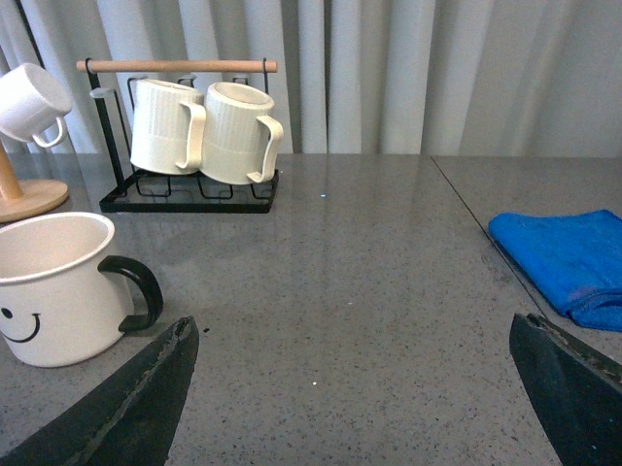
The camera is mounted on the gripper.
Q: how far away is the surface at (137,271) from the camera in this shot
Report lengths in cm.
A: 27.9
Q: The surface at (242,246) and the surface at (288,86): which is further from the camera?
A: surface at (288,86)
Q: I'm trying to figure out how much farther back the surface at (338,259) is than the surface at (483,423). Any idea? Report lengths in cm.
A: 16.4
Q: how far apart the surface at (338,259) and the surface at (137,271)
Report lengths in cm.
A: 20.7
